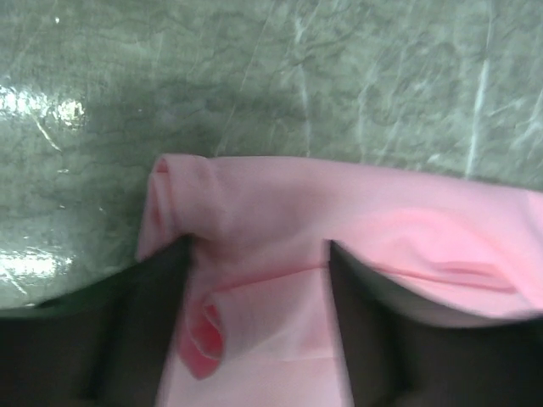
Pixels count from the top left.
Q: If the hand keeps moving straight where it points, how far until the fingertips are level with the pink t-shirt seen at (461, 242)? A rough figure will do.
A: 0.03m
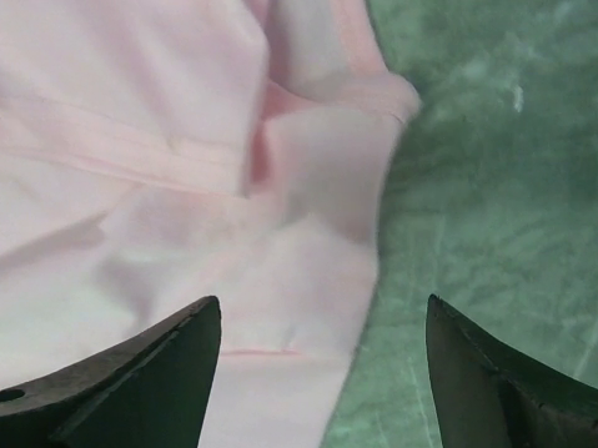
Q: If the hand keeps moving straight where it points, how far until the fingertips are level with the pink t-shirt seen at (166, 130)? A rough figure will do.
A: 0.08m
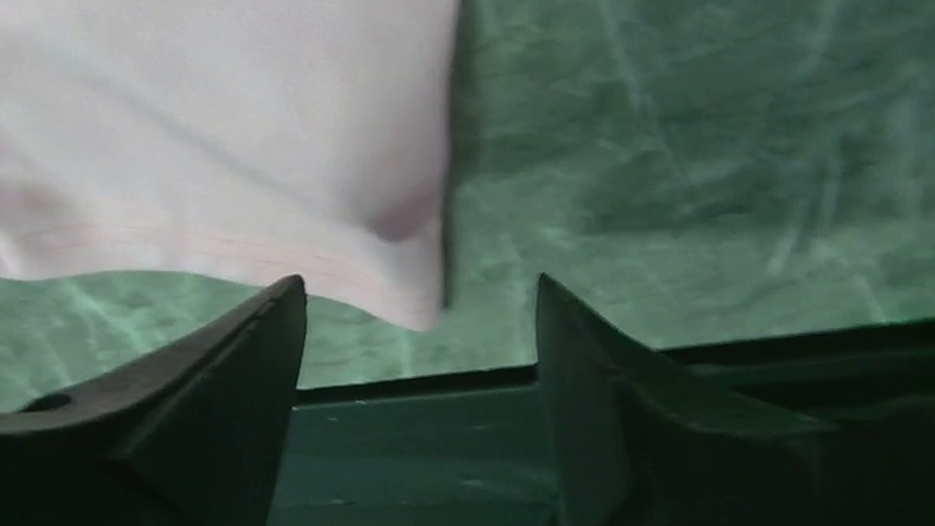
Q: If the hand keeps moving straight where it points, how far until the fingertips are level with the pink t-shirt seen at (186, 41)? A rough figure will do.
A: 0.05m
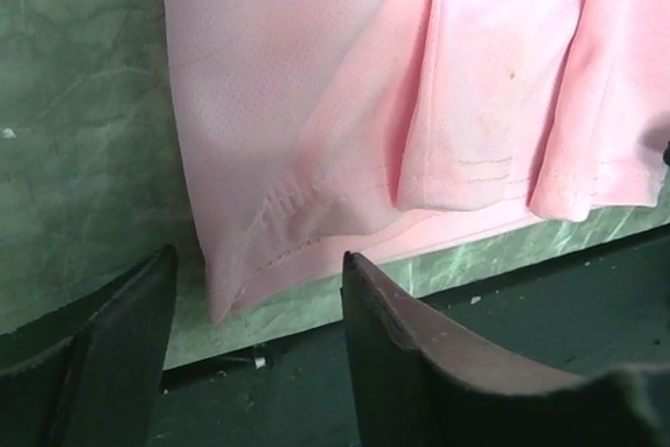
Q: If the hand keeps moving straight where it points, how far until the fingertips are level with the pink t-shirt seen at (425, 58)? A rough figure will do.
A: 0.05m
